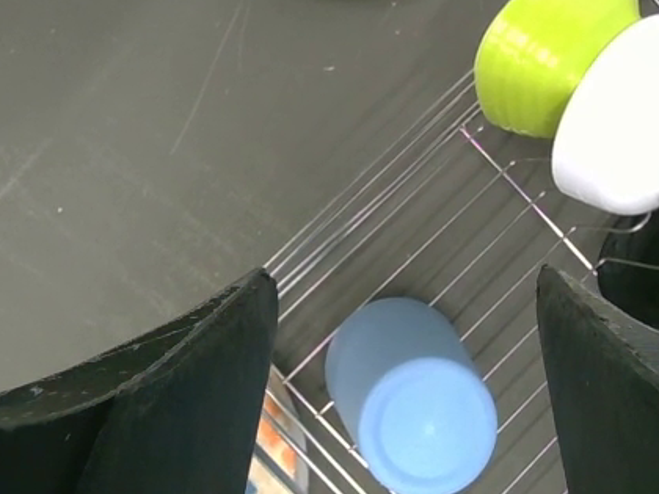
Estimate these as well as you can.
(1) Taking the light blue cup as the fixed target, in which direction, right or left, must the lime-green bowl at (538, 47) travel within the frame?
Solution: Left.
(2) Is the robot hand farther left than the small white bowl at (650, 118)?
Solution: Yes.
(3) Does the light blue cup need to move down or up in the image so that it reaches the lime-green bowl at (538, 47)?
Solution: Up.
(4) To land on the small white bowl at (650, 118), should the light blue cup move up or down on screen?
Solution: Up.
